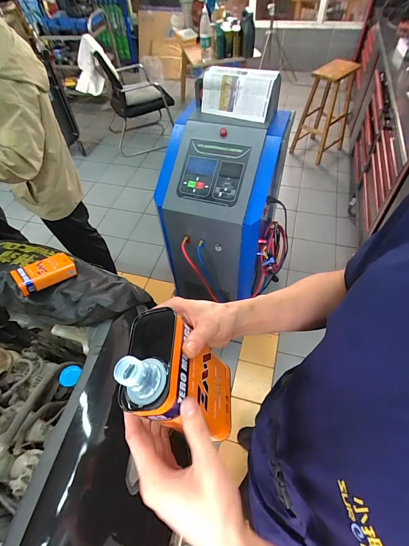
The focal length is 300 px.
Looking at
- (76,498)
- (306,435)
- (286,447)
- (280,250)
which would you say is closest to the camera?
(306,435)

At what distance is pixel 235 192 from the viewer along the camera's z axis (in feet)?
3.722

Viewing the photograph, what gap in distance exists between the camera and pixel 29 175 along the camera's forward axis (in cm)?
107.1

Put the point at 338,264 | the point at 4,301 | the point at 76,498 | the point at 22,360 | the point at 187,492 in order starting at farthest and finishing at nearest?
the point at 338,264
the point at 4,301
the point at 22,360
the point at 76,498
the point at 187,492

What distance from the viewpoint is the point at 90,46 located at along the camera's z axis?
220.4cm

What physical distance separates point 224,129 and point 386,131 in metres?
1.164

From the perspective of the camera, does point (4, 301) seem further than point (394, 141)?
No

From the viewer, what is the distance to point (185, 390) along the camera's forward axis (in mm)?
323

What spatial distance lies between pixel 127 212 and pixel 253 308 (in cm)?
229.7

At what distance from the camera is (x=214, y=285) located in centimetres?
141.8

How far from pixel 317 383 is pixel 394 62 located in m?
2.768

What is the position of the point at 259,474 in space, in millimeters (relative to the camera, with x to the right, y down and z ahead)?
(99, 361, 530)

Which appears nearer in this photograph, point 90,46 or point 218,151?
point 218,151

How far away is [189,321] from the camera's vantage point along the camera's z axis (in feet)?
1.323

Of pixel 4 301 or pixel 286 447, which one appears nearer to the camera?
pixel 286 447

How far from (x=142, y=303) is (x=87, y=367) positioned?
333 mm

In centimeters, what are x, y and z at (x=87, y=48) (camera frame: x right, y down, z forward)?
(-87.4, -167.6, 221.0)

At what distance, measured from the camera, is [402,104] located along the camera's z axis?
2247 mm

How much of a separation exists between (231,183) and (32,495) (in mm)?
1070

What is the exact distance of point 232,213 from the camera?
1.145m

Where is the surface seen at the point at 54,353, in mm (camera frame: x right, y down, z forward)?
(-606, 325, 1198)

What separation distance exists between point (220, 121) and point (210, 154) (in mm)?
150

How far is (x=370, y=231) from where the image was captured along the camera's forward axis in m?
1.693
